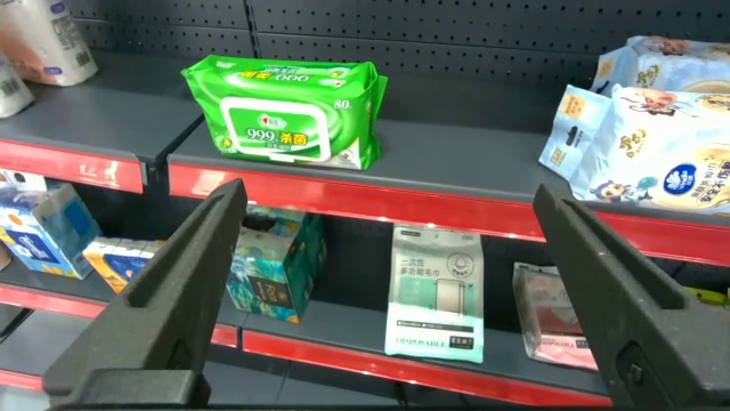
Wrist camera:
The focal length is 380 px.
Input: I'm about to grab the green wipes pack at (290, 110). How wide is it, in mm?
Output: 109
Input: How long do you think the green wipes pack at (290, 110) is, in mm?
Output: 189
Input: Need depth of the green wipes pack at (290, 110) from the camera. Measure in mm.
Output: 376
